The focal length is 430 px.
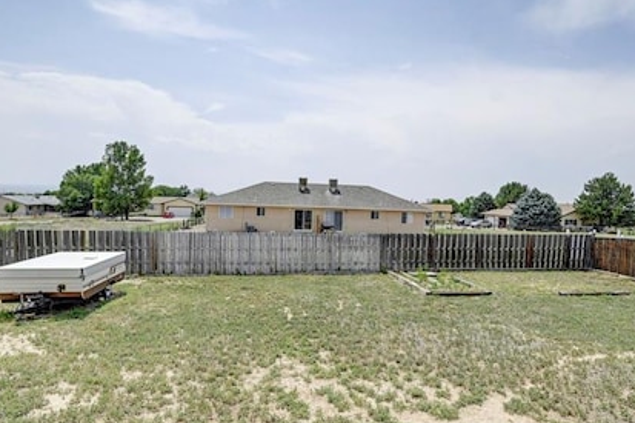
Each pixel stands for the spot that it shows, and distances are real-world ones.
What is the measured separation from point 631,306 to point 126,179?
156 ft

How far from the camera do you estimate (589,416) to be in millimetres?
4796

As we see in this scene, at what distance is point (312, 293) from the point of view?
37.4 feet

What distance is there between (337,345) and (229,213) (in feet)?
66.5

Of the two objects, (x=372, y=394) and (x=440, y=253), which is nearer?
(x=372, y=394)

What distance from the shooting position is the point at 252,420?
4693 millimetres

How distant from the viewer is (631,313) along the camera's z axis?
953cm

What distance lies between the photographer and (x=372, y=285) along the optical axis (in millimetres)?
12688

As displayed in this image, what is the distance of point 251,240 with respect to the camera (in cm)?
1465

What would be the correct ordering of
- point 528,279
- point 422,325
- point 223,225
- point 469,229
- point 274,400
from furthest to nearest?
point 469,229
point 223,225
point 528,279
point 422,325
point 274,400

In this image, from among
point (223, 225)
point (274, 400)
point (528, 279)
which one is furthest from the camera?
point (223, 225)

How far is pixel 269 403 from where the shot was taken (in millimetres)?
5089

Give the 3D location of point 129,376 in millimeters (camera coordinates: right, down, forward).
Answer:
(-2466, 2207, 5837)

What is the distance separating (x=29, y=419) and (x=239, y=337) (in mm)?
3227

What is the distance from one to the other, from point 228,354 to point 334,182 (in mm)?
21932

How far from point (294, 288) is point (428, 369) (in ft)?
20.8

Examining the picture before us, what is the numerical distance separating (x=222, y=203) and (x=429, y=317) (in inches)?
745

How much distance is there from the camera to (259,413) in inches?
191

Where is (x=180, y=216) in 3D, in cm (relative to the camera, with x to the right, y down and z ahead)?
(-2141, 97, 7011)

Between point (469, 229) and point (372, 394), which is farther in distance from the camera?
point (469, 229)

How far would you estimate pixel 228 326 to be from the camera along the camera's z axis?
8.08 meters

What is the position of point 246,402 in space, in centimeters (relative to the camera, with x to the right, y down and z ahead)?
(-82, 229, 511)

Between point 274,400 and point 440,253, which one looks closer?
point 274,400
